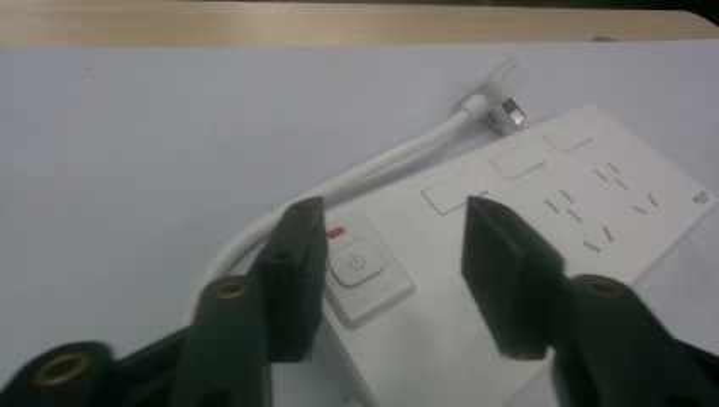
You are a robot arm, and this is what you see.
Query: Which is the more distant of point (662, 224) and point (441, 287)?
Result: point (662, 224)
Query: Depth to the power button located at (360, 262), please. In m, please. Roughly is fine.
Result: 0.13m
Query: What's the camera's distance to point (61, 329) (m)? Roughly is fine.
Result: 0.13m
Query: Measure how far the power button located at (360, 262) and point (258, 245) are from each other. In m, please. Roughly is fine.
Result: 0.05m
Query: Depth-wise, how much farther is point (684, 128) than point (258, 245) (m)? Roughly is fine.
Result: 0.12m
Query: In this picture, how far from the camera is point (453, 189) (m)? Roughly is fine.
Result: 0.16m
